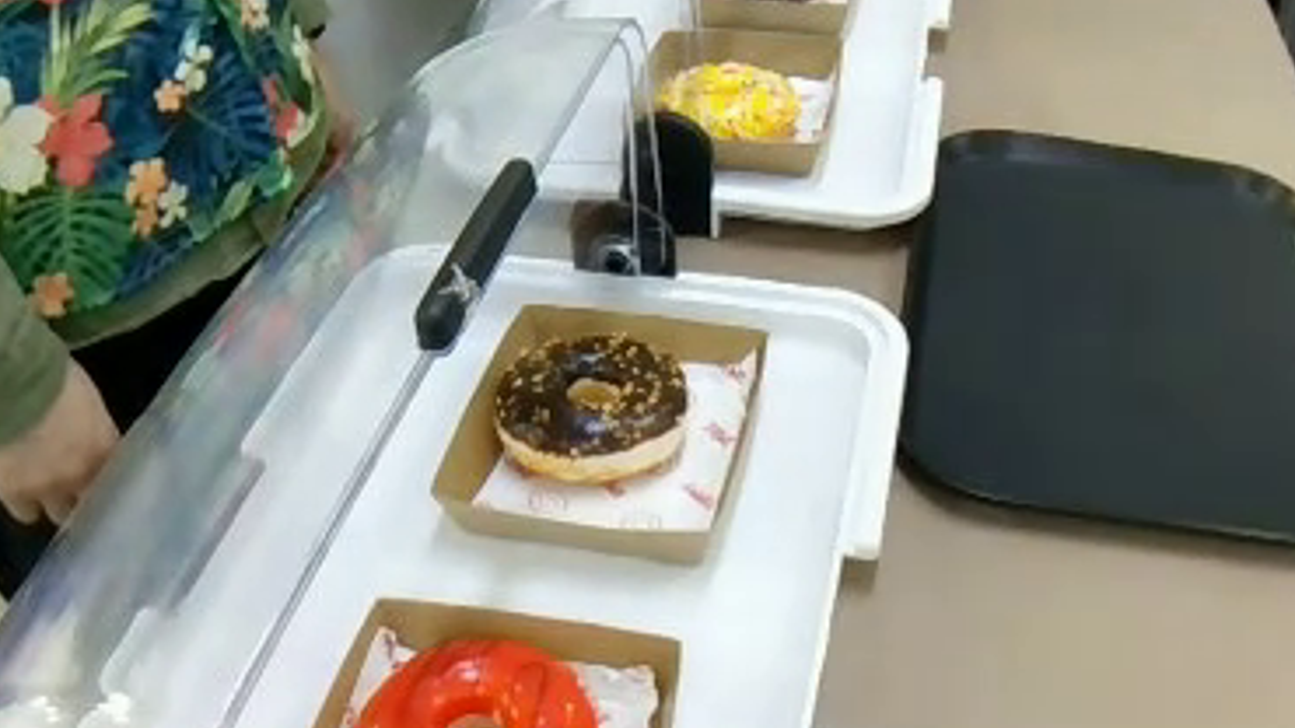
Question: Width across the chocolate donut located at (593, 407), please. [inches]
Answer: 3.7 in

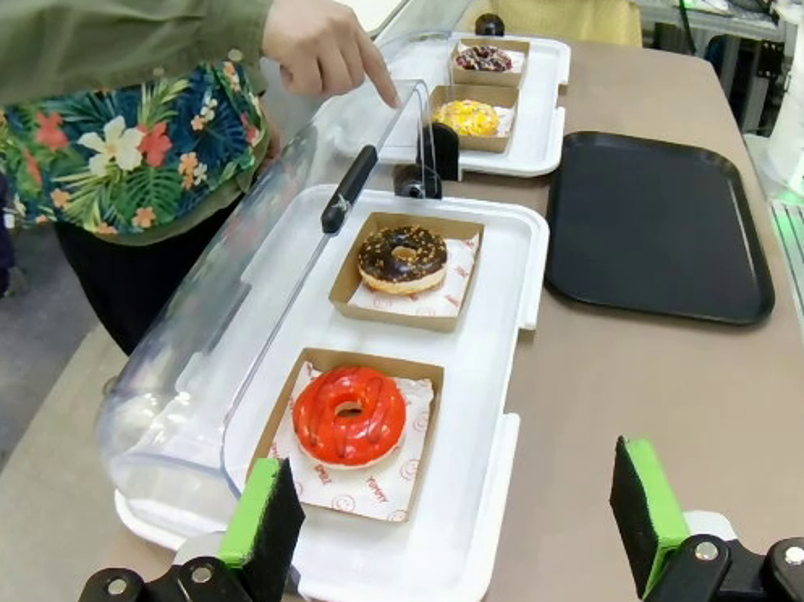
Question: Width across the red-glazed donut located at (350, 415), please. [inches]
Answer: 3.6 in

